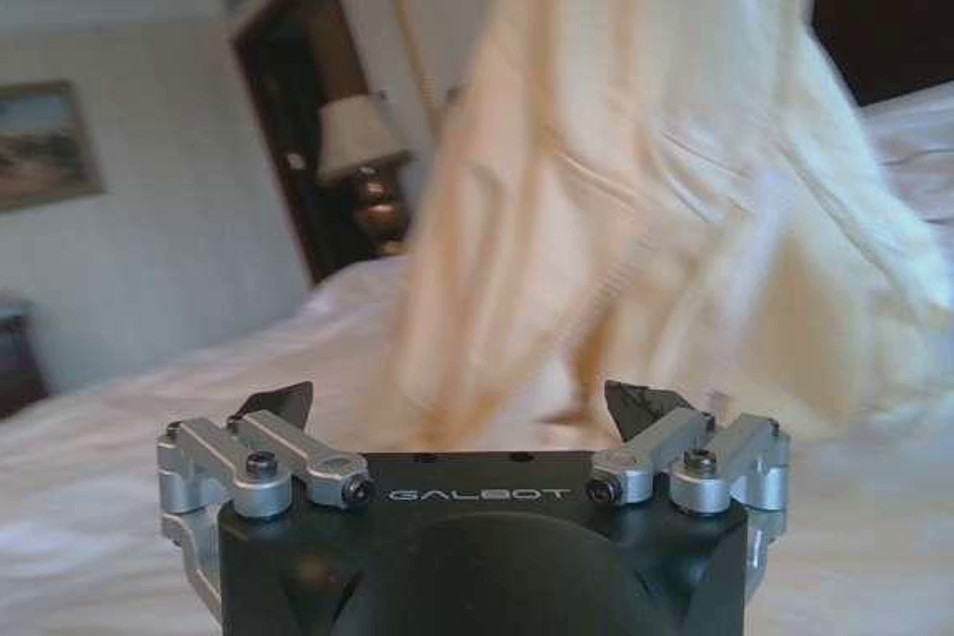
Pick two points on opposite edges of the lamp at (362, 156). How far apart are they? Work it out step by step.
True size ≈ 58.1 cm
Edges: (362, 95), (362, 228)
Size in the image = 228 − 95 = 133 px
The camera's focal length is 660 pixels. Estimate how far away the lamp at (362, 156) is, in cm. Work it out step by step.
Depth = focal length × true size ÷ size in the image = 660 × 58.1 ÷ 133 = 288.3 cm
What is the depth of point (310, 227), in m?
3.983
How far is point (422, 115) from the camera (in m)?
2.898
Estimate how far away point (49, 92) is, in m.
3.375
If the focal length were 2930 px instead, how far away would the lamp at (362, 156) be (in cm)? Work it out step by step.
Depth = focal length × true size ÷ size in the image = 2930 × 58.1 ÷ 133 = 1279.9 cm
